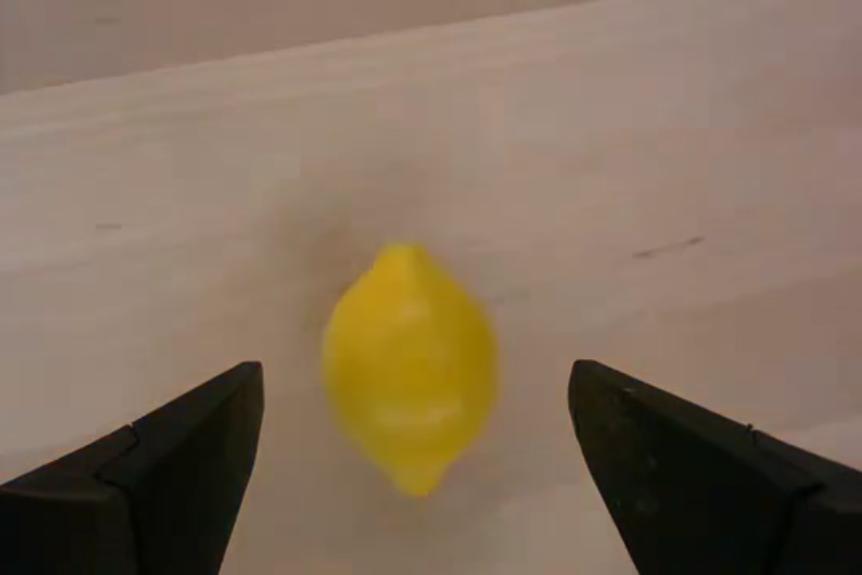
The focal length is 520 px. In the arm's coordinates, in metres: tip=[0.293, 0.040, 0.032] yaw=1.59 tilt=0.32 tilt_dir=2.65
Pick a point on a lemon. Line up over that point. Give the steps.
Lemon: at (412, 366)
Where the gripper would land: (395, 374)
Offset right in the image ≈ 0.004 m
Offset up in the image ≈ 0.002 m
Image right, in the arm's axes = (cos(yaw), sin(yaw)) = (cos(1.59), sin(1.59)) = (-0.019, 1.000)
Image up, in the arm's axes = (-sin(yaw), cos(yaw)) = (-1.000, -0.019)
Move = offset right · image right + offset up · image up = 0.004 · (-0.019, 1.000) + 0.002 · (-1.000, -0.019) = (-0.002, 0.004) m
Goal = tip + move = (0.293, 0.040) + (-0.002, 0.004) = (0.291, 0.044) m
Distance to move = √((-0.002)² + 0.004²) = 0.004 m
Lined up already (within 0.02 m)? 0.004 < 0.02, so yes
